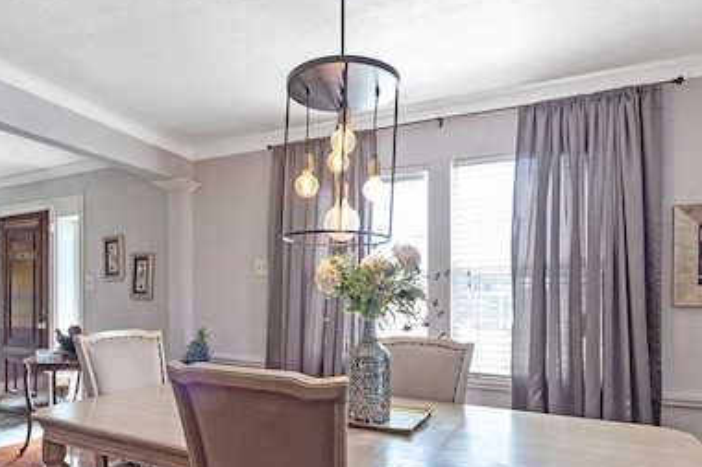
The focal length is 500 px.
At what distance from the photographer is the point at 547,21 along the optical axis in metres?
2.40

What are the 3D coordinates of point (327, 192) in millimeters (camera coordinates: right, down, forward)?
(-172, -259, 3475)

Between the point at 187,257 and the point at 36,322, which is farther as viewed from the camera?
the point at 36,322

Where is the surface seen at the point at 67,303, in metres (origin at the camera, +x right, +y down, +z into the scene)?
(-2.76, 0.68, 4.58)

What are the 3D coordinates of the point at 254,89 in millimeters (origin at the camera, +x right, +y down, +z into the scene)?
(-584, -828, 3031)

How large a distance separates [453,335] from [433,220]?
0.73 m

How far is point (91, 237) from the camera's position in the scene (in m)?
4.49

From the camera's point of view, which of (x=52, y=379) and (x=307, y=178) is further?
(x=52, y=379)

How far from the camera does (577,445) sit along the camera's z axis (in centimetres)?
147

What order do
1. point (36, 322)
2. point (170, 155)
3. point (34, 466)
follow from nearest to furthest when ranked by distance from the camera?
point (34, 466) → point (170, 155) → point (36, 322)

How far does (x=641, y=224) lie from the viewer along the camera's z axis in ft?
8.85

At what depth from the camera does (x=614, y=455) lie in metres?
1.39

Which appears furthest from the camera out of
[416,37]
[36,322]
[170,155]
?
[36,322]

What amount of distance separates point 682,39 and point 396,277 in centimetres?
193

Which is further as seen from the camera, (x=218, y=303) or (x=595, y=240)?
(x=218, y=303)

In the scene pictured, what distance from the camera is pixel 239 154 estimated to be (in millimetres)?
3897

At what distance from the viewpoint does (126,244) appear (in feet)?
14.1

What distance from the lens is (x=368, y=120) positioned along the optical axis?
3.51 m

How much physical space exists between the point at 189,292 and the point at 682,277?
10.6 feet

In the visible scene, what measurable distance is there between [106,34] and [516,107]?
2223 millimetres

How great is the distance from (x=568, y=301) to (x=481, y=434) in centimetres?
145

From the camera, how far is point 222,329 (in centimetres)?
379

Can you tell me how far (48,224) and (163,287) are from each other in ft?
5.38
